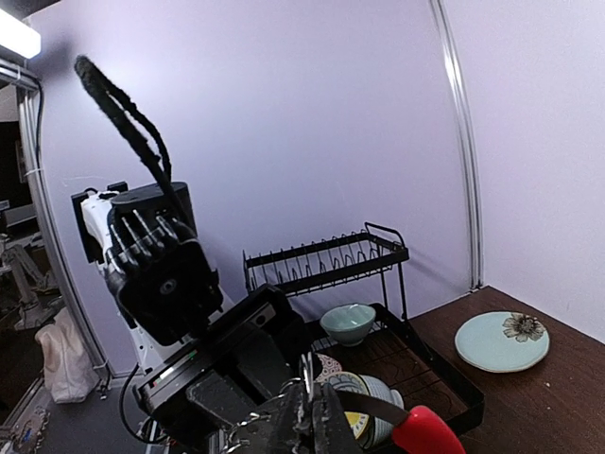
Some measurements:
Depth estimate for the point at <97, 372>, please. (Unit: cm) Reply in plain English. About 60.8 centimetres from the camera.
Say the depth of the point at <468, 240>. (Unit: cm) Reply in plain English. Looks like 80.6 centimetres.
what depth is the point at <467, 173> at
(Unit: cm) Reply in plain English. 75.9 centimetres or so.
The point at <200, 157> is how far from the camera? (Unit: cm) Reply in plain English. Maybe 61.6 centimetres.
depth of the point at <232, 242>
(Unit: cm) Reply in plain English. I'd estimate 66.2 centimetres.
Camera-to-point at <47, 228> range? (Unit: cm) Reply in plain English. It's roughly 54.6 centimetres from the lens.
